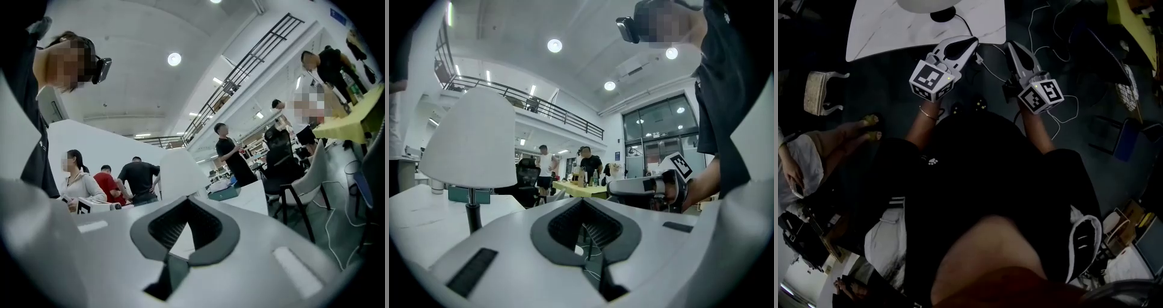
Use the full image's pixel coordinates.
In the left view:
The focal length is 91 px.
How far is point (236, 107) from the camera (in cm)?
262.5
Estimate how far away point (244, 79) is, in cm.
225.1
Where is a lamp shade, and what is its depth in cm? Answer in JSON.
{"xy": [174, 172], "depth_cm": 31.2}
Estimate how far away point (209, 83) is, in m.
3.74
